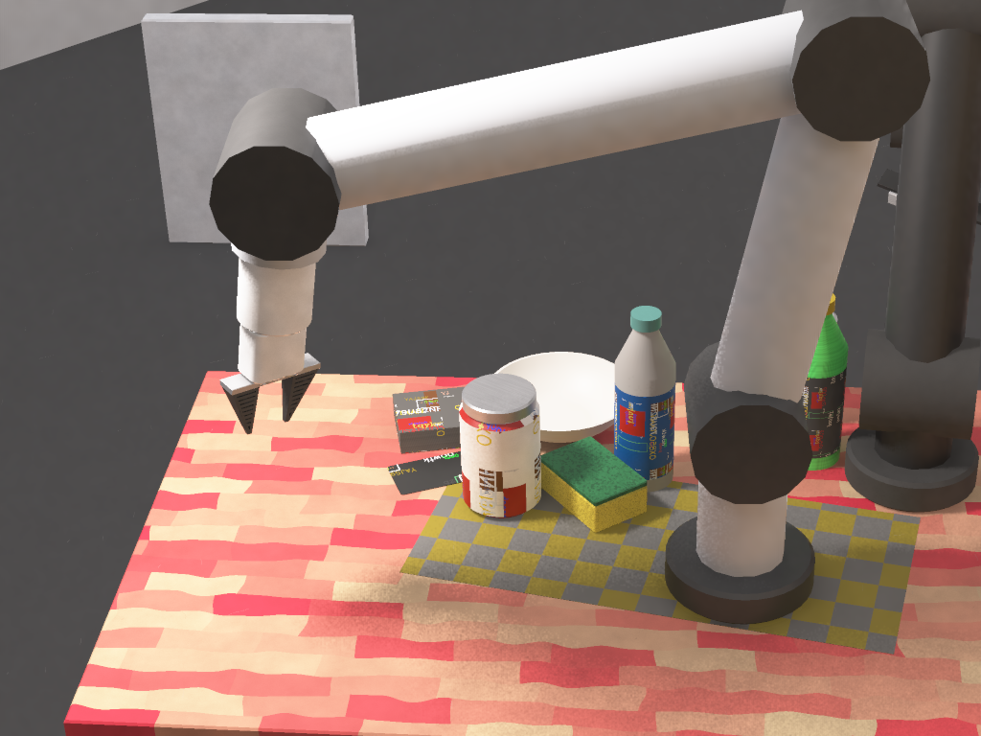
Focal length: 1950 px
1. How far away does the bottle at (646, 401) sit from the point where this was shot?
1.91 m
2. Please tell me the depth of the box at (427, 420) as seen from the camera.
2.05 m
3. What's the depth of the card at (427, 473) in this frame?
2.01 m
